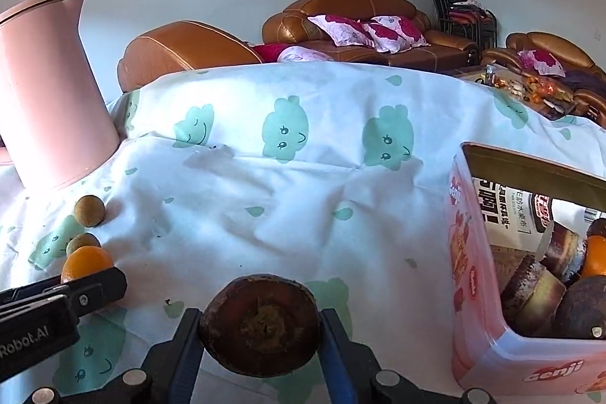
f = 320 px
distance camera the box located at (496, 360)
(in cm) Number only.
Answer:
8.9
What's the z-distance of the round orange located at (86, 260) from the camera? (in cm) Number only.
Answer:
16.5
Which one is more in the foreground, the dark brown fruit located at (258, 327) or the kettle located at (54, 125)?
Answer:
dark brown fruit
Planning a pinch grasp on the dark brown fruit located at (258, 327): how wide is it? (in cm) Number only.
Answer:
4.1
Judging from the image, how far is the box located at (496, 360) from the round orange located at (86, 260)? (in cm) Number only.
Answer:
20.8
